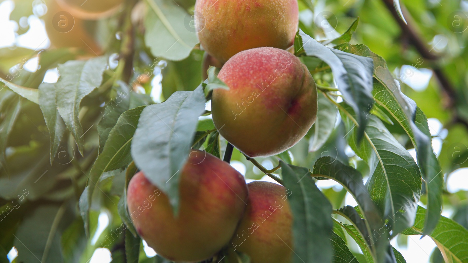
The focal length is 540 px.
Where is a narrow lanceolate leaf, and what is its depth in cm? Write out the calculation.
Position in the image: (412, 129)
Edge pixels: (364, 45), (439, 219)
Size in pixels = sqrt((439 - 364)^2 + (219 - 45)^2) = 189 px
Actual size: about 11.7 cm
Distance = focal length * actual size / size in pixels = 540 * 11.7 / 189 = 33.4 cm
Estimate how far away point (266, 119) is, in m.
0.356
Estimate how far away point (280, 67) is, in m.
0.364
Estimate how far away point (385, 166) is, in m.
0.394
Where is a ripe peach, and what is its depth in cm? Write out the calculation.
Position in the image: (265, 101)
Edge pixels: (248, 155), (280, 50)
Size in pixels = sqrt((280 - 248)^2 + (155 - 50)^2) = 110 px
Actual size: about 7.3 cm
Distance = focal length * actual size / size in pixels = 540 * 7.3 / 110 = 35.8 cm
